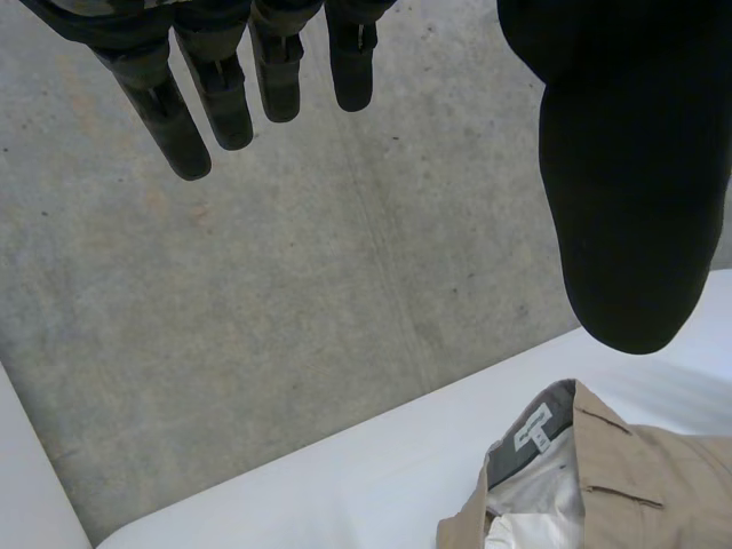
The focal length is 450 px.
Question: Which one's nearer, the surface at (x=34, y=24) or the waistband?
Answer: the waistband

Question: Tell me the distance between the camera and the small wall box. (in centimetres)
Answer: I can't find the small wall box in this picture.

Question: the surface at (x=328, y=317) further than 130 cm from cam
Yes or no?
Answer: no

